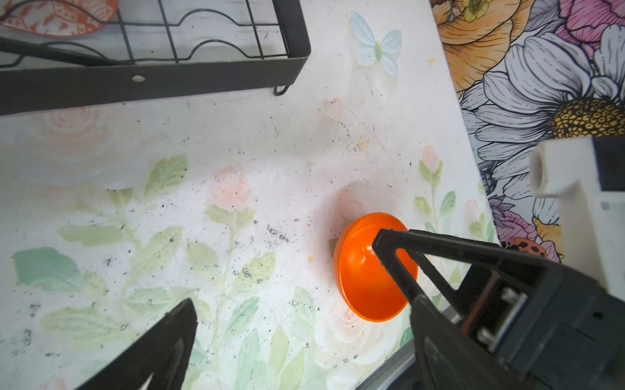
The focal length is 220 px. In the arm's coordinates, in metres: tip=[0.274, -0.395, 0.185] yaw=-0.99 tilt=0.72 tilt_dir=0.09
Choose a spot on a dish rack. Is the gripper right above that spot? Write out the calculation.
Dish rack: pixel (57, 72)
Where the gripper would land: (244, 259)
Gap right in the image ≈ -0.136 m
Gap up in the image ≈ 0.130 m
Image right, in the arm's axes = (cos(yaw), sin(yaw)) = (cos(-0.99), sin(-0.99)) = (0.549, -0.836)
Image up, in the arm's axes = (-sin(yaw), cos(yaw)) = (0.836, 0.549)
Move = gap right × image right + gap up × image up = -0.136 × (0.549, -0.836) + 0.130 × (0.836, 0.549) = (0.034, 0.185) m
New position = tip + move = (0.274, -0.395) + (0.034, 0.185) = (0.308, -0.210) m
Distance to move = √(0.034² + 0.185²) = 0.188 m
Lined up (within 0.02 m)? 0.188 ≥ 0.02, so no
